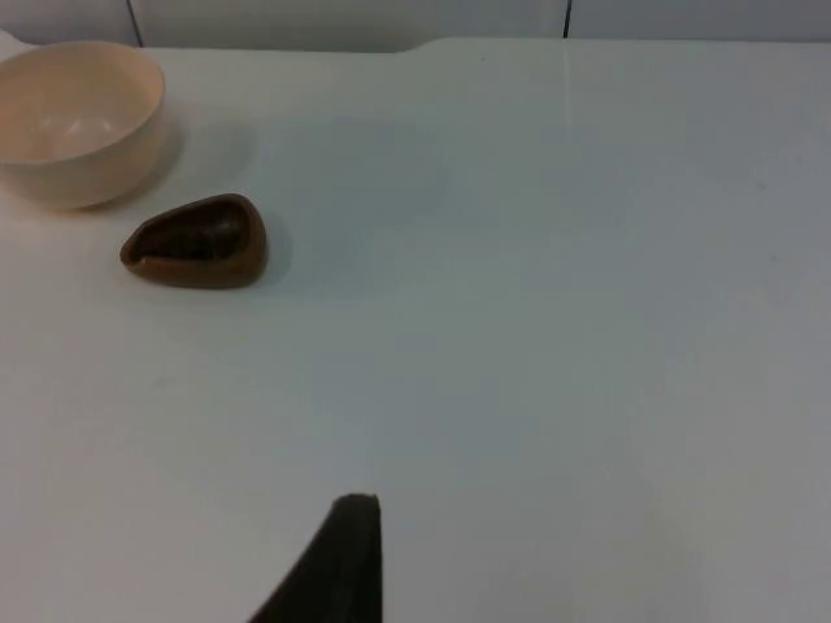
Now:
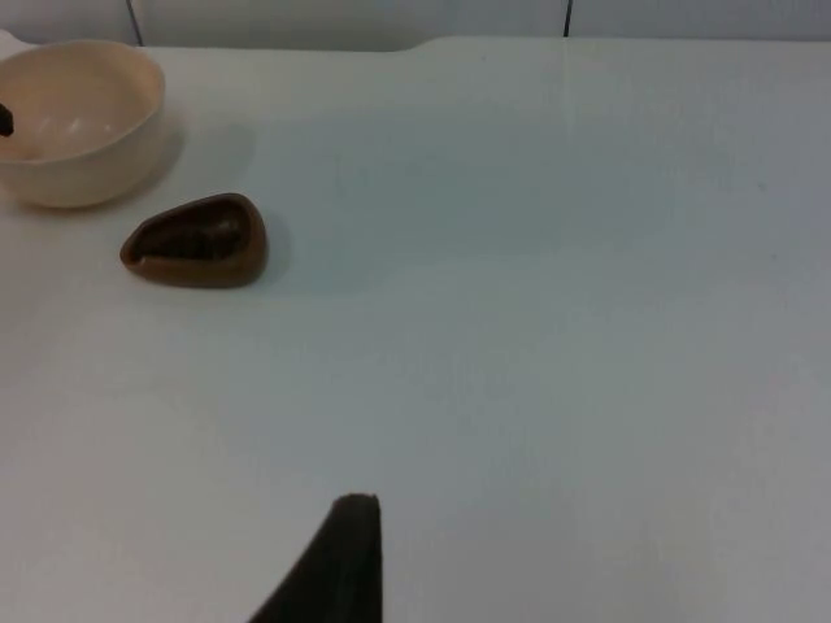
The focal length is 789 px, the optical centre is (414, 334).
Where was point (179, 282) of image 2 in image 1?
[180, 282]
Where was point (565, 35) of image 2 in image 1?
[564, 35]
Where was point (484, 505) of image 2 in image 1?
[485, 505]
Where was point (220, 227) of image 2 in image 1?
[220, 228]
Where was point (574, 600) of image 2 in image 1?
[574, 599]
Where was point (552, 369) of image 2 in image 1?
[552, 369]
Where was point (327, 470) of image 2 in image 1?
[328, 470]
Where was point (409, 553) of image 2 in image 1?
[410, 553]
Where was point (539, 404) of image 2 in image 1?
[539, 404]
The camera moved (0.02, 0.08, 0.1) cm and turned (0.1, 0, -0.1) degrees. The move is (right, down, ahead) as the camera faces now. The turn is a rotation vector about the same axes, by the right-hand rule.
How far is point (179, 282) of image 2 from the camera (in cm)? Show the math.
Match in image 1: (180, 282)
Lens distortion: small
With the camera's turn undone = (180, 282) rotated by (-0.1, 0, 0.1) degrees = (180, 283)
Disparity in x = 180 − 179 = 1 px, too small to triangulate
Depth ≈ 52.5 cm
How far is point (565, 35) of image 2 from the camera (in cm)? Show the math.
Match in image 1: (564, 35)
Lens distortion: small
With the camera's turn undone = (564, 35) rotated by (-0.1, 0, 0.1) degrees = (564, 37)
Disparity in y = 37 − 35 = 2 px, too small to triangulate
Depth ≈ 72.8 cm
